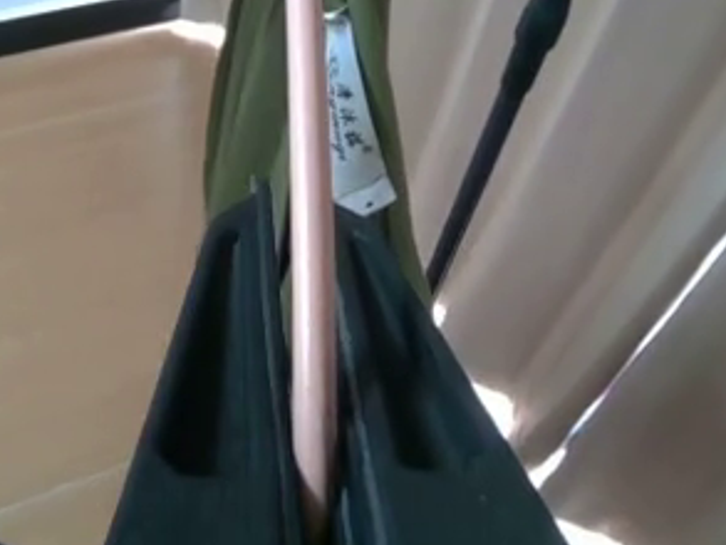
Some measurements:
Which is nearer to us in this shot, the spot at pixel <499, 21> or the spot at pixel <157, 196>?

The spot at pixel <499, 21>.

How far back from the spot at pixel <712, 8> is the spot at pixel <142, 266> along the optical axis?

0.65 m.

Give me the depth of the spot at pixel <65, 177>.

1.52 m.

